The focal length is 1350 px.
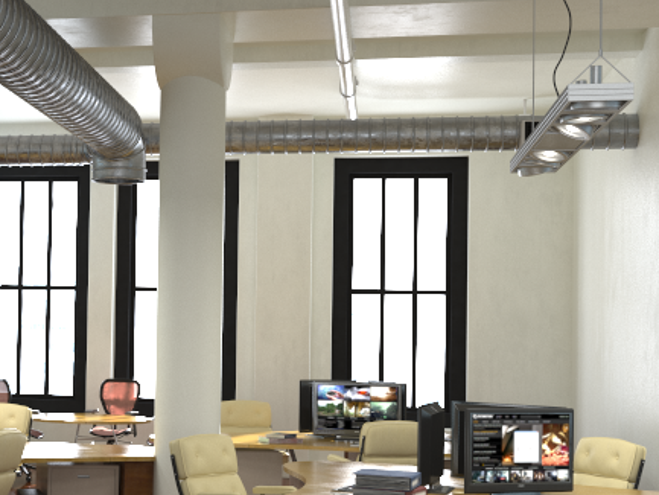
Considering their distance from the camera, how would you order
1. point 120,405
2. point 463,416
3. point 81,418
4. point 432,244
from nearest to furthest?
point 463,416 → point 81,418 → point 120,405 → point 432,244

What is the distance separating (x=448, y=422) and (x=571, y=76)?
4.58m

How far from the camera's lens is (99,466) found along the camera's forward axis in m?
10.6

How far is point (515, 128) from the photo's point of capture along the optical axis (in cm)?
1304

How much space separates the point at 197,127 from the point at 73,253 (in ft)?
43.4

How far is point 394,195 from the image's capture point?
24928mm

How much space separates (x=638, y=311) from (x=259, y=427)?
4005 mm

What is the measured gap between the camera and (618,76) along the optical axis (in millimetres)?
14122

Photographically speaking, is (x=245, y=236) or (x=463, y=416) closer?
(x=463, y=416)

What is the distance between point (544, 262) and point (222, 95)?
7230 mm

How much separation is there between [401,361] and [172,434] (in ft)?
47.7

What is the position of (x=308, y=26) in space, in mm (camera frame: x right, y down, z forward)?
(-183, -1733, 10924)

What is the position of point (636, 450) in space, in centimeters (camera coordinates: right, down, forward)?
(209, 143, 1021)

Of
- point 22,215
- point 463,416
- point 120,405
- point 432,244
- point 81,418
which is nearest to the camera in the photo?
point 463,416

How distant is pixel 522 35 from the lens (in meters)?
12.9

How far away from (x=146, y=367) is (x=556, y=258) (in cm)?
891

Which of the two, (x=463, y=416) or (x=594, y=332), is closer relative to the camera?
(x=463, y=416)

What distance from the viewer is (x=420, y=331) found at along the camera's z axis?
81.7 feet

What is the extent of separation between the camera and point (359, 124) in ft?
43.0

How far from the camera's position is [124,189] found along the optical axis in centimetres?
1746

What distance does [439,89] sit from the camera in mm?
15434

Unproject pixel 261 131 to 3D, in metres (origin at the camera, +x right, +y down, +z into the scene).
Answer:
(-0.65, -1.10, 13.11)
